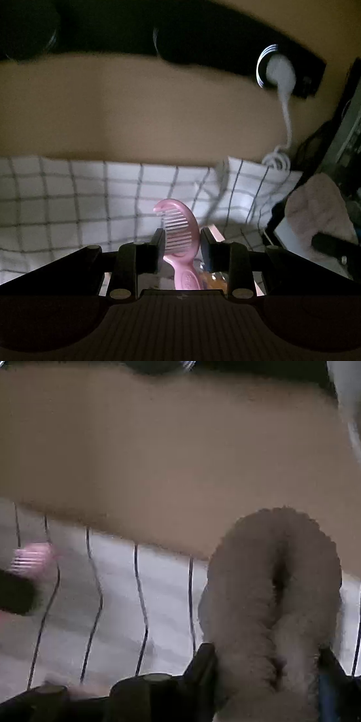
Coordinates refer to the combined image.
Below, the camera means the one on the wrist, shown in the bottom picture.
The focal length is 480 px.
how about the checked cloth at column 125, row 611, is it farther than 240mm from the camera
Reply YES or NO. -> YES
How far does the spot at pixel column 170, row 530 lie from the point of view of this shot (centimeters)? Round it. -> 39
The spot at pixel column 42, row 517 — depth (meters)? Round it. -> 0.42
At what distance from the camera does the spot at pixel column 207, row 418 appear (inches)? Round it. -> 13
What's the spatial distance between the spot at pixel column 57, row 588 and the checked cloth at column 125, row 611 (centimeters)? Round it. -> 7
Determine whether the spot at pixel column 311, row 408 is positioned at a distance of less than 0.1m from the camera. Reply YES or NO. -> NO
